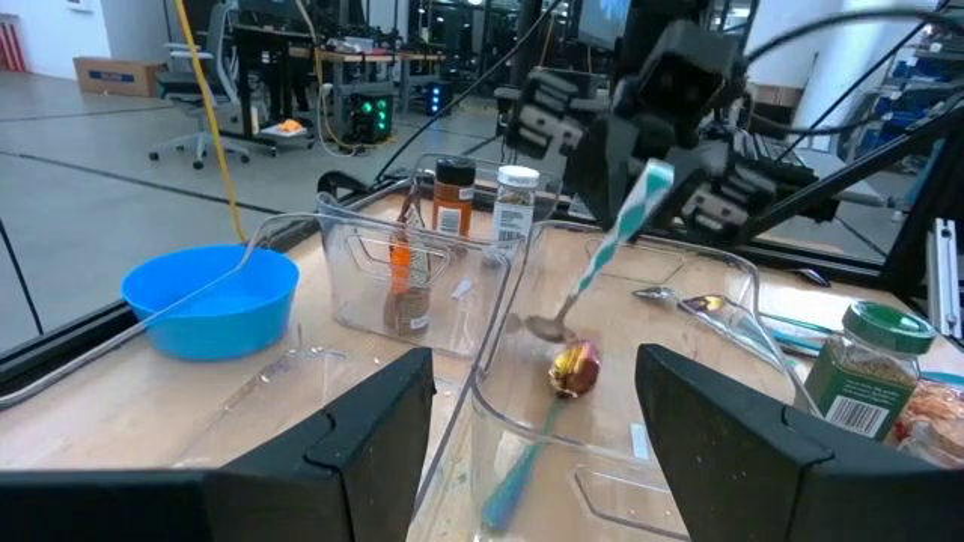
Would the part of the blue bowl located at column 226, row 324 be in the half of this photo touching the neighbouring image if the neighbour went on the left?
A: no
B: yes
B

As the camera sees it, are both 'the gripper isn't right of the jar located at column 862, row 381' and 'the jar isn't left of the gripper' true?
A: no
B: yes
B

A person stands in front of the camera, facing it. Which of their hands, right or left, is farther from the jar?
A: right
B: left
A

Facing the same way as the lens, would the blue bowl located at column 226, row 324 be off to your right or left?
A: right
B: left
B

